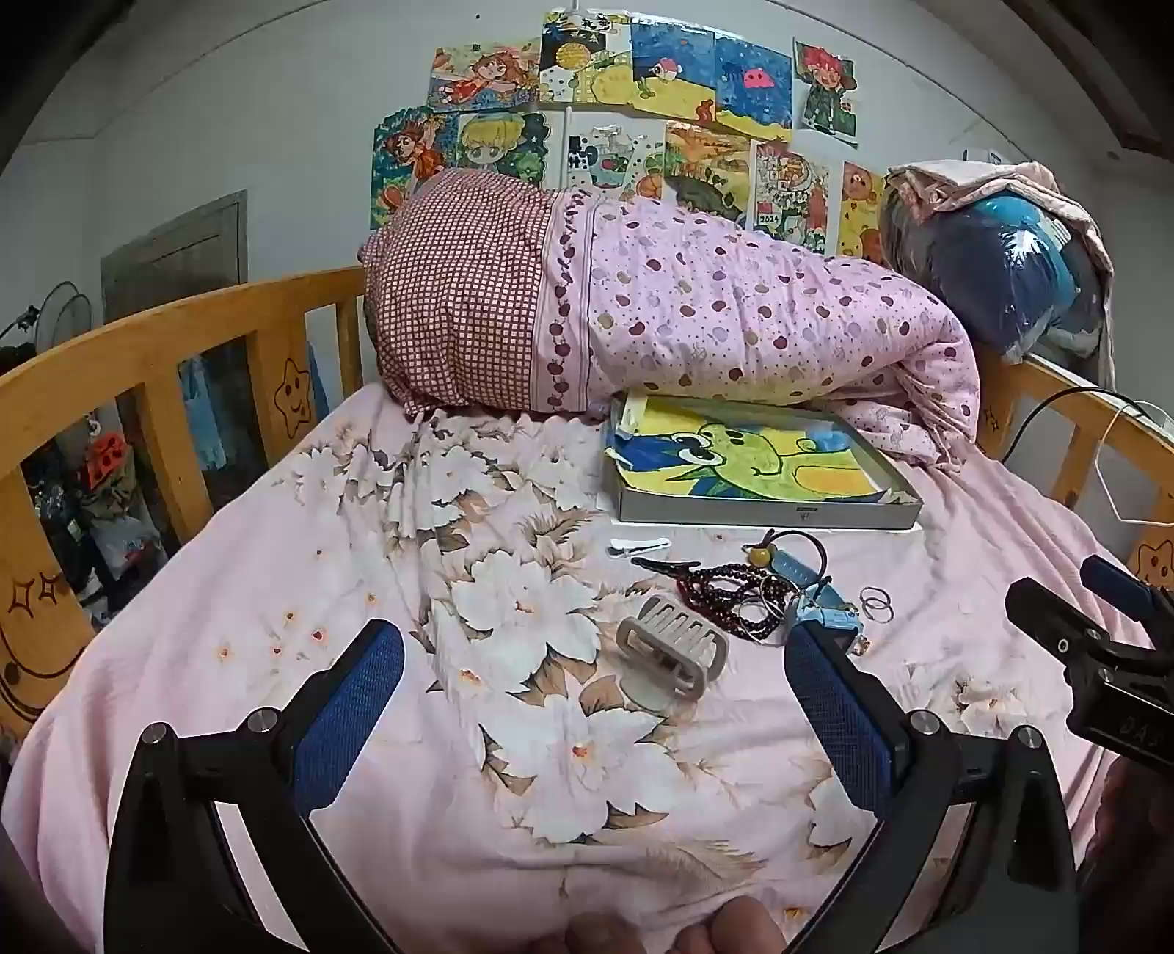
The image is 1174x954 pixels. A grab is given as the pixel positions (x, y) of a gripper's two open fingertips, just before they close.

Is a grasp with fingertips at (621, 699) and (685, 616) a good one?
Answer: Yes

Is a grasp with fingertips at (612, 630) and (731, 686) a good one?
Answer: Yes

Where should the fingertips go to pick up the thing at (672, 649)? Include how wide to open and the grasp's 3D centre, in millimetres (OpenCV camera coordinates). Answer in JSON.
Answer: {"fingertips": [[604, 649], [730, 671]], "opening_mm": 75, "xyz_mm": [45, 96, 246]}

